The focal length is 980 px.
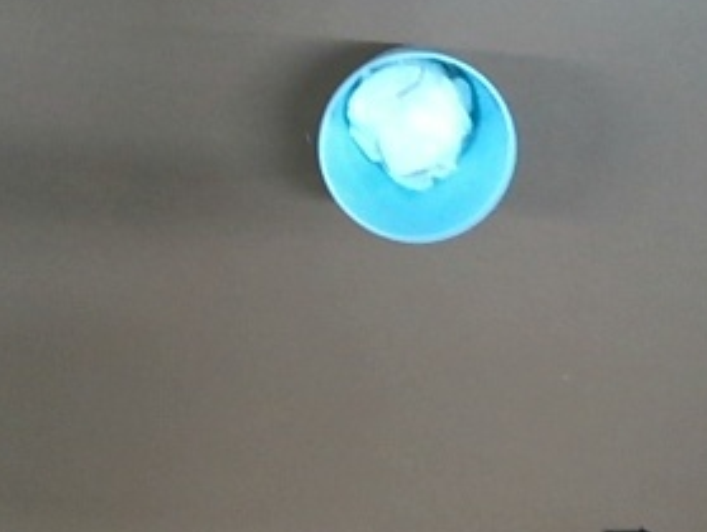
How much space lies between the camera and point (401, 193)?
17.14 inches

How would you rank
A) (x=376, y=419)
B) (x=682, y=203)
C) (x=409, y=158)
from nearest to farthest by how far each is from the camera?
1. (x=409, y=158)
2. (x=682, y=203)
3. (x=376, y=419)

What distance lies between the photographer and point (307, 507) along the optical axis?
0.53m

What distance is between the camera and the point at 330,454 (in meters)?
0.52

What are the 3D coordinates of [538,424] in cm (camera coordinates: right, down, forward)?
(9.6, 8.1, 51.1)

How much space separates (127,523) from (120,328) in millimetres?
114

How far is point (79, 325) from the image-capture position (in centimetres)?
49.9

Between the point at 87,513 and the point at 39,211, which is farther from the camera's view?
the point at 87,513

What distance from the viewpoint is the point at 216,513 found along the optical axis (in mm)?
537

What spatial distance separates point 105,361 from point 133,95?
0.14 meters

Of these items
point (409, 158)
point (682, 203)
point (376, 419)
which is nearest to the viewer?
point (409, 158)

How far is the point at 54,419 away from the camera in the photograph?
1.703 feet

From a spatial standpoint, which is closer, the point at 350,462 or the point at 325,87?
the point at 325,87

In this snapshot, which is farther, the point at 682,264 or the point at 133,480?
the point at 133,480

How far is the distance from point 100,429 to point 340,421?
4.93 inches

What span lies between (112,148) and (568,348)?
0.24 meters

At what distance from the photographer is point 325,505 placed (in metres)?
0.53

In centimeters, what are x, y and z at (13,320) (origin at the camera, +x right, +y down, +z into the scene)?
(-17.0, 2.7, 49.9)

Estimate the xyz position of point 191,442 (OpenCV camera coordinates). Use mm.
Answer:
(-84, 91, 522)

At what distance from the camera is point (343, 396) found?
1.670ft

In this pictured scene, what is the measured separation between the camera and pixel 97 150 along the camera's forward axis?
46.6 cm

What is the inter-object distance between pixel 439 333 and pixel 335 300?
0.06 meters

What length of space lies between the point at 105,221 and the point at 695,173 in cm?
28.4
